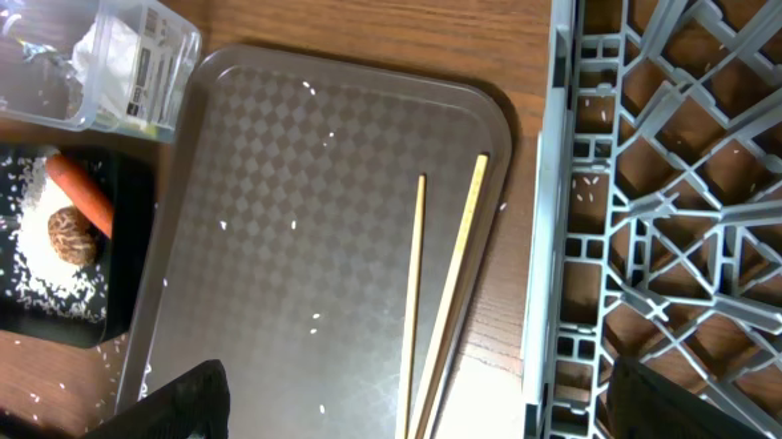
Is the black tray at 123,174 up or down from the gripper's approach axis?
down
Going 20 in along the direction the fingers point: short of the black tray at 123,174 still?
no
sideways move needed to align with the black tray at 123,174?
10.9 in left
